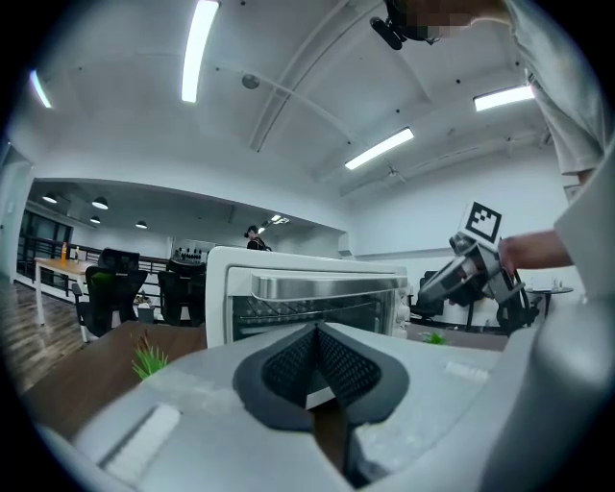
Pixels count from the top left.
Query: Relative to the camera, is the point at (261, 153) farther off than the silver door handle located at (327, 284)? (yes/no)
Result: yes
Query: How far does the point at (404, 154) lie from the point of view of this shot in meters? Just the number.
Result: 2.1
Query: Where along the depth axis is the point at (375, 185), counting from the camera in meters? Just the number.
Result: 3.0
